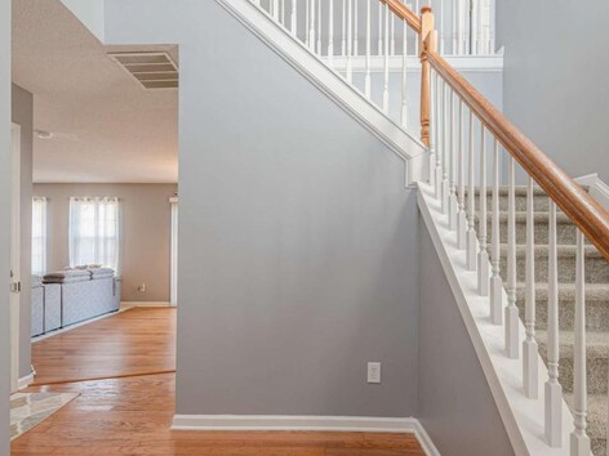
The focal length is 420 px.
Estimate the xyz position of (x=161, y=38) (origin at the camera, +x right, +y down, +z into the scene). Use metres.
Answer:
(-0.89, -1.18, 2.60)

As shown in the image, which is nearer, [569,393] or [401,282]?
[569,393]

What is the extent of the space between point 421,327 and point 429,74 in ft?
5.00

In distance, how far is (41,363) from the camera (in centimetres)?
402

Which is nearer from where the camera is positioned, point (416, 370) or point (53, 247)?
point (416, 370)

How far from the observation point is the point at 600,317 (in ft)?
6.15

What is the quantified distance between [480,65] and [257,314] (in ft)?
9.73

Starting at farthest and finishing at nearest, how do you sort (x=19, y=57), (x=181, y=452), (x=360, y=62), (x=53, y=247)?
(x=53, y=247)
(x=360, y=62)
(x=19, y=57)
(x=181, y=452)

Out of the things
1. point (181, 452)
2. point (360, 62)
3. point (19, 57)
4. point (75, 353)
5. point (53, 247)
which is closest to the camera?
point (181, 452)

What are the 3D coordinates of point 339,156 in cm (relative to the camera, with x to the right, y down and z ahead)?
(22, -44, 261)

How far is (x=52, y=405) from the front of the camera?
2.91 meters

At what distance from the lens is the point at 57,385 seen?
3.35 m

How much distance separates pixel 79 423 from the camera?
2.61 meters

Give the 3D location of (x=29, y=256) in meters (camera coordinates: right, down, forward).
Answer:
(-2.37, 0.25, 3.52)

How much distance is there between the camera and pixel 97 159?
645 centimetres

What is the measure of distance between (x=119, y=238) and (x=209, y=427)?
729 centimetres

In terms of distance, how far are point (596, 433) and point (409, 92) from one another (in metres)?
3.02

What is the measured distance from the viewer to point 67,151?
5947mm

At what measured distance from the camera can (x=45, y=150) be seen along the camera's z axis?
5.88 meters

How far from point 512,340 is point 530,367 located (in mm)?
145

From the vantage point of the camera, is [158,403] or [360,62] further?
[360,62]

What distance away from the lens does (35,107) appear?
4042mm

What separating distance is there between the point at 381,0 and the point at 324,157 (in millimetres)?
1128
